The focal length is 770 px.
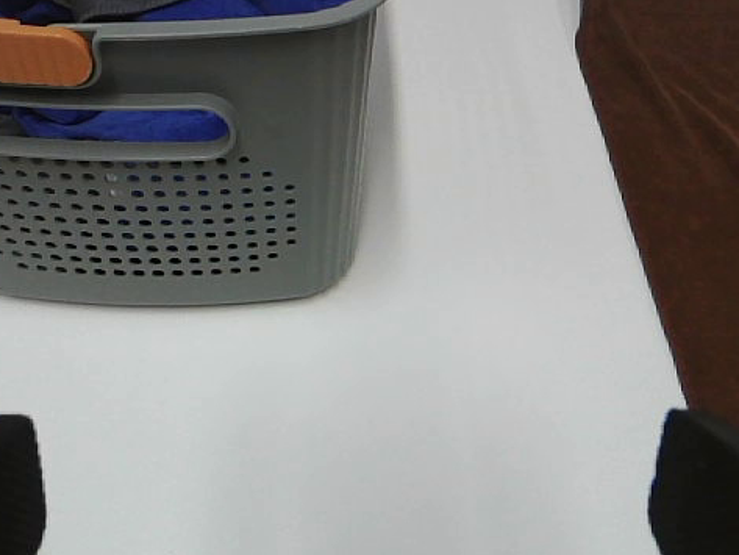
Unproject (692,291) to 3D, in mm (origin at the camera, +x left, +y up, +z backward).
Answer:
(-194, -8, -472)

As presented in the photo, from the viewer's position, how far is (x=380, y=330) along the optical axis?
44.4cm

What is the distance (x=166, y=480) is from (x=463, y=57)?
1.337ft

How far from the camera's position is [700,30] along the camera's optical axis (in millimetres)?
660

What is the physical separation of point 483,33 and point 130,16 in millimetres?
296

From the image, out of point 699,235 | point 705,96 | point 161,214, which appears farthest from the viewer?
point 705,96

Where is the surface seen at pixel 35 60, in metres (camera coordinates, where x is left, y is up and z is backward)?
(0.129, 0.084, -0.294)

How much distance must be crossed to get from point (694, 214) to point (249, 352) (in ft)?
0.997

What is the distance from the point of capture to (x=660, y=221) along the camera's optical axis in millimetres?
510

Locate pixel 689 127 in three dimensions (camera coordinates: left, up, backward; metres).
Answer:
(-0.234, 0.110, -0.573)

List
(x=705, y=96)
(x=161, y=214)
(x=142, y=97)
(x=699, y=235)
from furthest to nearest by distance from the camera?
(x=705, y=96)
(x=699, y=235)
(x=161, y=214)
(x=142, y=97)

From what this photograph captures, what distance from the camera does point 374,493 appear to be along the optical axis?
0.381 meters

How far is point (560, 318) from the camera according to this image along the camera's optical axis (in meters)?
0.455

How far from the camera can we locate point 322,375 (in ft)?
1.387

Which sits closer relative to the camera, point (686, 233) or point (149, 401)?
point (149, 401)

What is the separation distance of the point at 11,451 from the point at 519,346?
1.180 ft

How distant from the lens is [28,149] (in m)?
0.337

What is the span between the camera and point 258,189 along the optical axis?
0.370 m

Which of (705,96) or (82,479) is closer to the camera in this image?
(82,479)

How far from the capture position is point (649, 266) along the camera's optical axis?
484mm

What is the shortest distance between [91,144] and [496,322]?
0.242 m

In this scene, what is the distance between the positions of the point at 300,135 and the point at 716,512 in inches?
10.66
